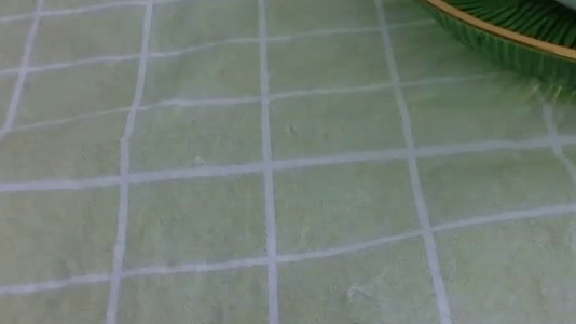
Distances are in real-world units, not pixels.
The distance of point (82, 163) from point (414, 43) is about 5.2 inches.
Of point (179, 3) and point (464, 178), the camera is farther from point (179, 3).
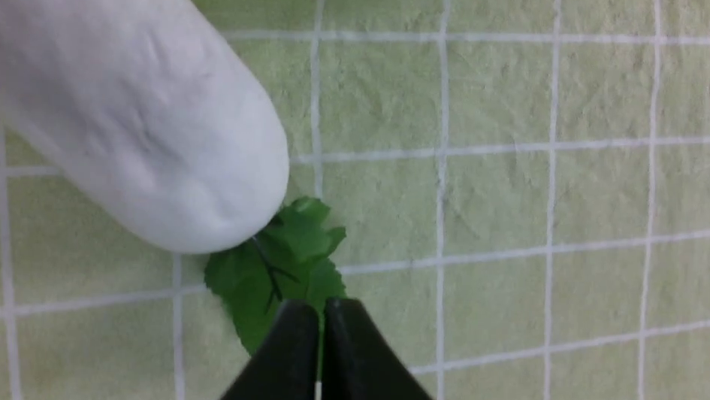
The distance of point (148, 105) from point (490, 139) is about 5.5 inches.
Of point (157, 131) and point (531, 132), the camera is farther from point (531, 132).
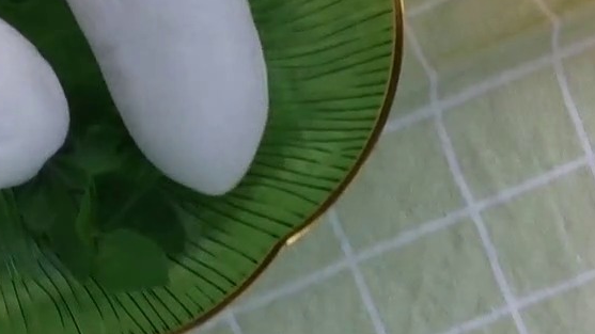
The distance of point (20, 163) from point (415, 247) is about 5.7 inches.
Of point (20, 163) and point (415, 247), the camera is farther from point (415, 247).
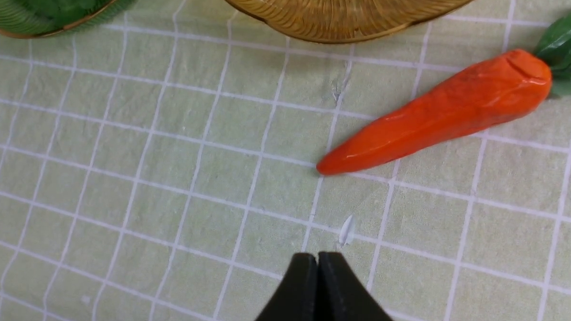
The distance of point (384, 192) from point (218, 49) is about 6.6 inches.
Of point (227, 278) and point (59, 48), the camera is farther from point (59, 48).
